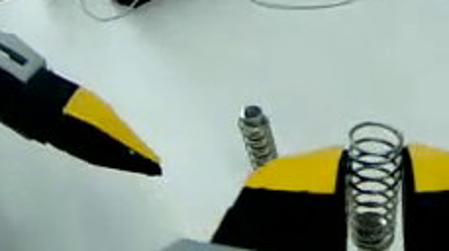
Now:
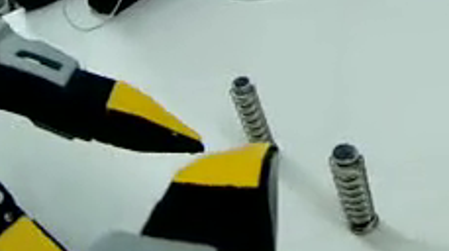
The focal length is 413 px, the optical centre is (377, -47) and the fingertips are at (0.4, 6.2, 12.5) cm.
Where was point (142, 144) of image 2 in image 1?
[97, 156]
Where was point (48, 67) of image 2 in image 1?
[13, 61]
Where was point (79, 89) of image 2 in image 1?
[40, 88]
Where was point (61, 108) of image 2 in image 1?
[20, 105]
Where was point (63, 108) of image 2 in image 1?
[22, 106]
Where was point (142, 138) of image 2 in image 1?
[97, 150]
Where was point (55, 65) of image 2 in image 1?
[21, 60]
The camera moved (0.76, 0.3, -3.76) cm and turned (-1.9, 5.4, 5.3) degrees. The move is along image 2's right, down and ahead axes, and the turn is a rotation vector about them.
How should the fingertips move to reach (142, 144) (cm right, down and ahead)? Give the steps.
Match in image 1: (97, 156)
Lens distortion: too large to triangulate
Depth ~ 14.6 cm
Right of the camera ~ -10.4 cm
Down from the camera ~ 8.4 cm
From the fingertips = (right, down, depth) - fingertips = (-10.4, 8.4, 14.6) - (0.4, 6.2, 12.5) = (-10.8, 2.2, 2.1) cm
Would the fingertips close on that exact spot? no
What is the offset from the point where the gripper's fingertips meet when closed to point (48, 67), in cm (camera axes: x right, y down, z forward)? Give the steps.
Match in image 1: (13, 61)
Lens distortion: too large to triangulate
Depth ~ 14.0 cm
Right of the camera ~ -15.2 cm
Down from the camera ~ 5.3 cm
From the fingertips = (right, down, depth) - fingertips = (-15.2, 5.3, 14.0) - (0.4, 6.2, 12.5) = (-15.6, -0.9, 1.5) cm
Would the fingertips close on that exact spot? no
